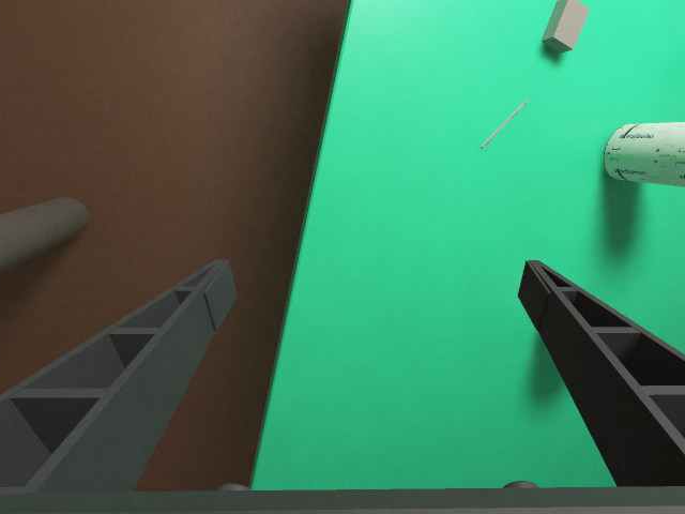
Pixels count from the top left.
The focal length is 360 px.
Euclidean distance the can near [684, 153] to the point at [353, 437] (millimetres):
481
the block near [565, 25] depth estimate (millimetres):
339
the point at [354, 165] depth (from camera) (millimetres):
364
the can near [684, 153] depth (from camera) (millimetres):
318
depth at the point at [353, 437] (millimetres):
466
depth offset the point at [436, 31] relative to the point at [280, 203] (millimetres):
-698
